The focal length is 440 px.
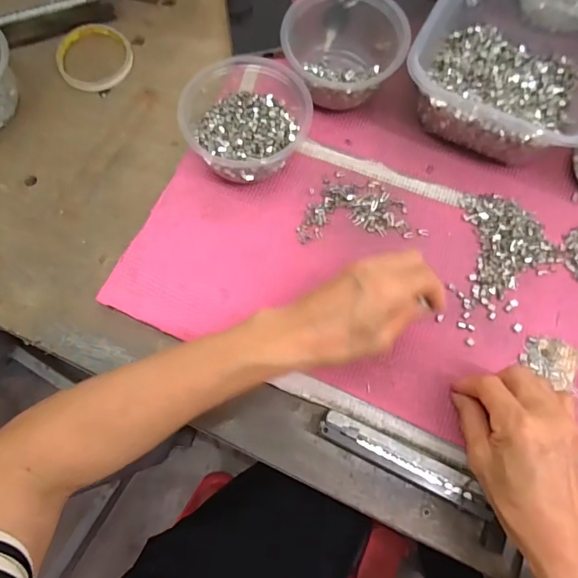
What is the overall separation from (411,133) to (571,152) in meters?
0.150

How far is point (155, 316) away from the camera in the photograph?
1.256 ft

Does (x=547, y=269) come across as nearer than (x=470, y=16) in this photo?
Yes

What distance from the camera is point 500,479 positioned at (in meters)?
0.292

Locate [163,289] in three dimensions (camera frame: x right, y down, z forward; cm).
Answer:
(-11.4, 0.1, 39.1)

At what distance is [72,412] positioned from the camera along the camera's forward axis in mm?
281

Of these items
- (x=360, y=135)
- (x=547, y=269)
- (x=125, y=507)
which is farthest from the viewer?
(x=125, y=507)

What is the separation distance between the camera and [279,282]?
40.4cm

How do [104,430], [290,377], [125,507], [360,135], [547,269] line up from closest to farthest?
[104,430] → [290,377] → [547,269] → [360,135] → [125,507]

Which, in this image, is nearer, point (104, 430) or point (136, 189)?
point (104, 430)

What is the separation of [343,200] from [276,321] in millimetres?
168

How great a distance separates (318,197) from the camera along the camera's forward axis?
0.427 metres

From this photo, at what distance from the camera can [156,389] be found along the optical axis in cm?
28.6

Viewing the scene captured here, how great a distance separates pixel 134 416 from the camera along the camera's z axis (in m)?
0.283

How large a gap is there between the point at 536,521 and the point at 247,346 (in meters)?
0.208

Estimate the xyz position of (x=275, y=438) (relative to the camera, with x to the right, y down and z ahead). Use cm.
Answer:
(-1.2, 12.5, 36.5)

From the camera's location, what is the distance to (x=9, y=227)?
41.6 cm

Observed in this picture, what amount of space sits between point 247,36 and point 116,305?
1.569 ft

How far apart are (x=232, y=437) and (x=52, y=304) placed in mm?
203

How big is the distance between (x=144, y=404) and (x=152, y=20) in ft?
1.488

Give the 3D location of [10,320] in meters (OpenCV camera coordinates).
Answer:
(-0.252, 0.028, 0.382)

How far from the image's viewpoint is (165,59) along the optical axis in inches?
19.25
